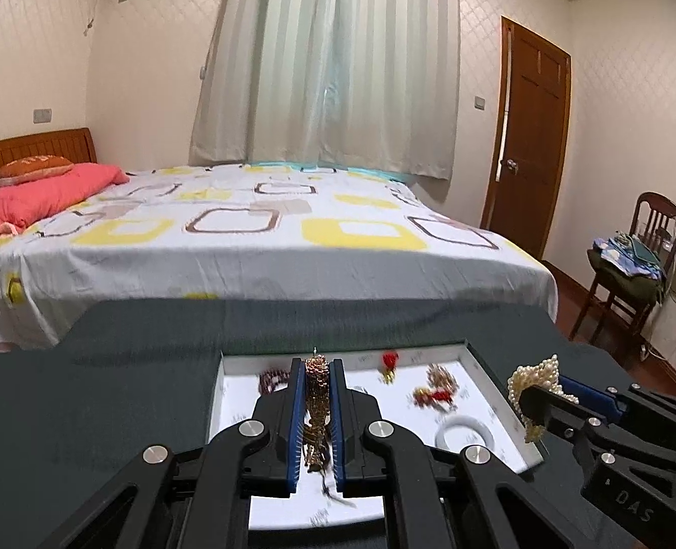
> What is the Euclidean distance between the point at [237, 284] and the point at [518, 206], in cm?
231.0 cm
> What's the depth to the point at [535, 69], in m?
1.649 m
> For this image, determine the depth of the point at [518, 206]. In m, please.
2.111 m
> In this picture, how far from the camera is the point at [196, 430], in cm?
26.0 cm
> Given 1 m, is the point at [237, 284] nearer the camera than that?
Yes
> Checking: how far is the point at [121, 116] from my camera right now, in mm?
1474 mm
